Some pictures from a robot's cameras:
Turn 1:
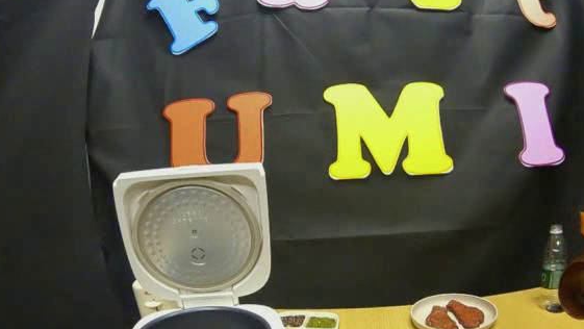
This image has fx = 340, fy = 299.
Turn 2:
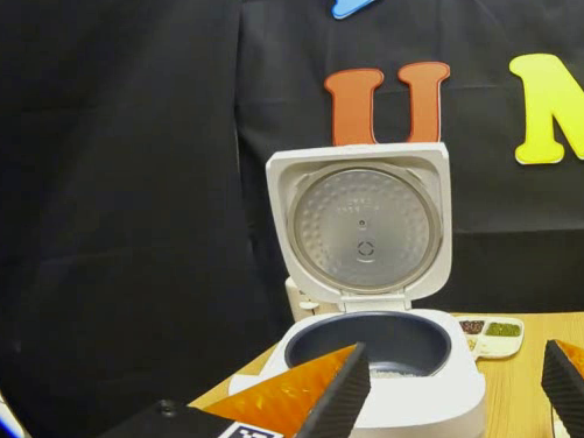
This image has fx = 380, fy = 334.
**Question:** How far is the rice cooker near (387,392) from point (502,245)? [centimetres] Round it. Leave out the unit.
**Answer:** 60

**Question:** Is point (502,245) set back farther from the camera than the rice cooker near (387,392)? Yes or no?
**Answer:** Yes.

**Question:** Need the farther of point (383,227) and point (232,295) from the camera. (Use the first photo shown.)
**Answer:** point (383,227)

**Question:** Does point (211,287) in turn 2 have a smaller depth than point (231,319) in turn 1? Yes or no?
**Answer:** No.

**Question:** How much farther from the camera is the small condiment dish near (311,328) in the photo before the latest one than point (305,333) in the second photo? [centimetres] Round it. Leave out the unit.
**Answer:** 16

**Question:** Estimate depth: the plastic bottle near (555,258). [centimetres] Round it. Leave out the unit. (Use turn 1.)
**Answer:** 51

